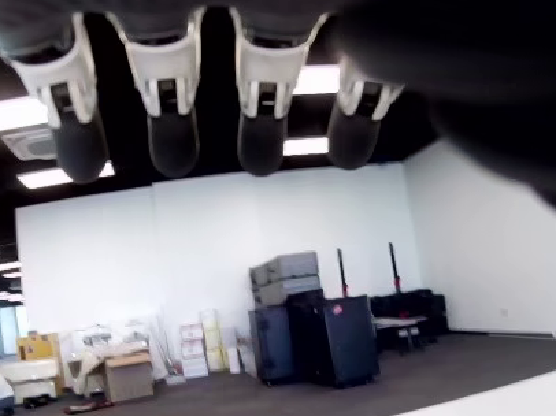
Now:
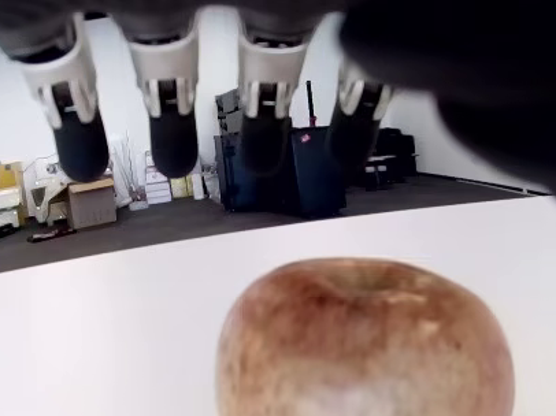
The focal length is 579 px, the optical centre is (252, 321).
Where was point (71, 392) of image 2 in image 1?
out of view
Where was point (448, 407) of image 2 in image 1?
out of view
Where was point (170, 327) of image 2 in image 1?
out of view
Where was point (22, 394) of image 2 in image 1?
out of view
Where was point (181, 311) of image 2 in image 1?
out of view
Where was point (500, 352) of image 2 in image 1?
out of view
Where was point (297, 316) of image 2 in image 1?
out of view
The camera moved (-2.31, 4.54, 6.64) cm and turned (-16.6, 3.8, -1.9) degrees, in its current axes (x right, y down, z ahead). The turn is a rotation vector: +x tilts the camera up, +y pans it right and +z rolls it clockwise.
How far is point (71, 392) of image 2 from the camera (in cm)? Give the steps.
Same point in image 1: out of view, so can't triangulate
Depth by eye ≈ 27.2 cm
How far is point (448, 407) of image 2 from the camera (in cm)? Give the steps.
Same point in image 1: out of view, so can't triangulate
Depth by eye ≈ 11.8 cm
